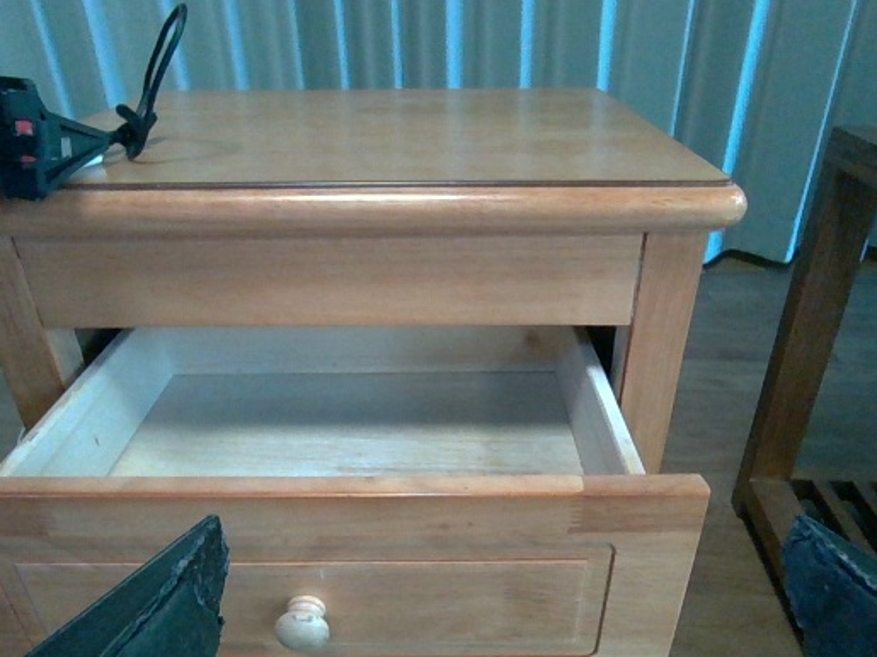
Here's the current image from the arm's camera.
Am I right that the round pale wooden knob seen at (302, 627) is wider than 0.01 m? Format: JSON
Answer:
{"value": true}
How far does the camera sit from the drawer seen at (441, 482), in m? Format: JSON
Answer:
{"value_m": 0.300}
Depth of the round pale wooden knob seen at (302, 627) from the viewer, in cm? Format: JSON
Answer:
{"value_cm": 31.3}
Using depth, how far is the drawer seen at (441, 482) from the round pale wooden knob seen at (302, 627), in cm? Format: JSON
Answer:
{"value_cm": 9.5}
